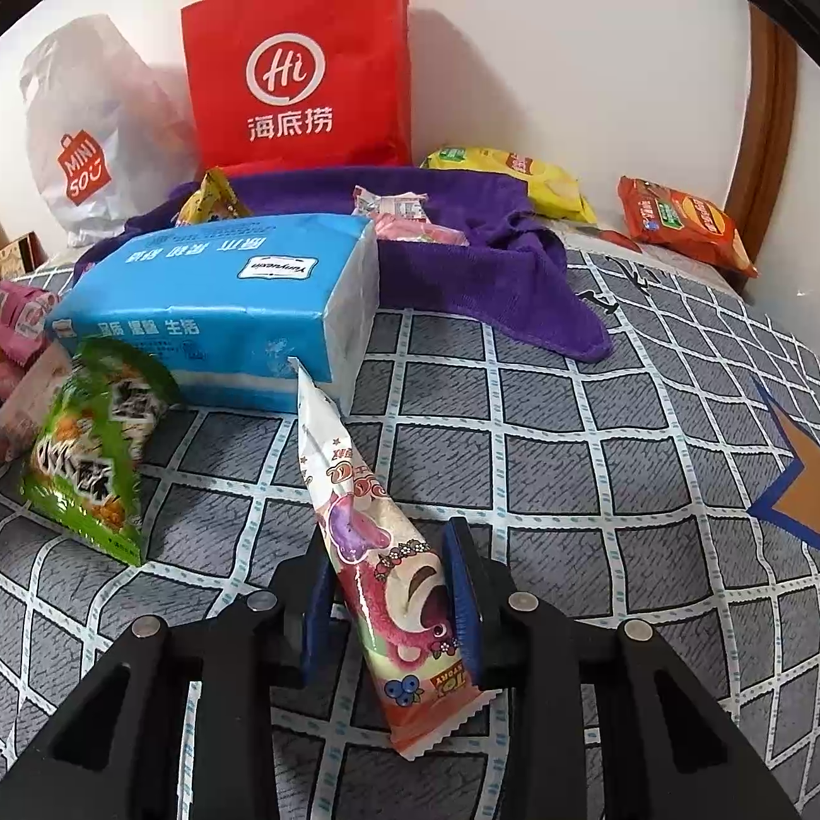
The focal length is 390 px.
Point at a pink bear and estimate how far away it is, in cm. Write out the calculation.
Pixel: (382, 576)
Edge pixels: (334, 568), (423, 538)
Size in pixels = √((423 - 334)² + (568 - 538)²) = 94 px
Real size ≈ 2.4 cm
Depth = focal length · real size / size in pixels = 390 · 2.4 / 94 = 10.0 cm
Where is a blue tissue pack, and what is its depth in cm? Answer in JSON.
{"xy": [221, 297], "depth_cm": 11.9}
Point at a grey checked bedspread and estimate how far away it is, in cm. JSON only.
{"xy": [574, 442], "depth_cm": 14.7}
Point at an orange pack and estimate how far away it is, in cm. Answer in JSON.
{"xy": [688, 221], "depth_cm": 30.2}
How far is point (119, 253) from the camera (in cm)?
15.3
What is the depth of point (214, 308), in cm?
11.7
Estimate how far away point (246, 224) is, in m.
0.15
